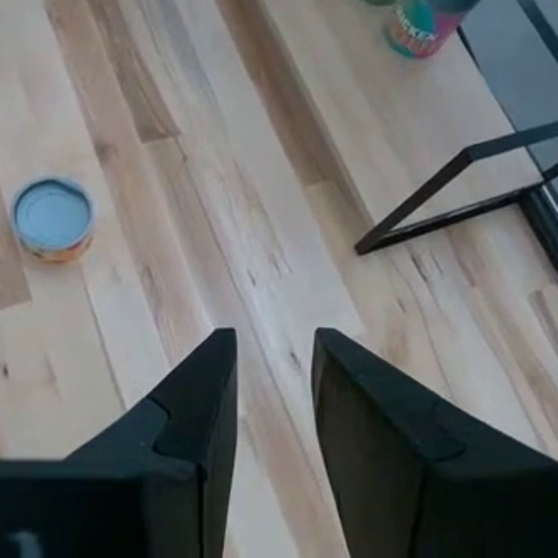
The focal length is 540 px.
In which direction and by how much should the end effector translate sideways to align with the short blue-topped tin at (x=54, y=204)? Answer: 155 mm to the left.
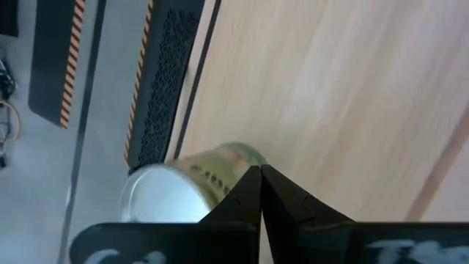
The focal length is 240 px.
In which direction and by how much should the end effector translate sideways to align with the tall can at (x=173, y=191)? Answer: 46 mm to the left.
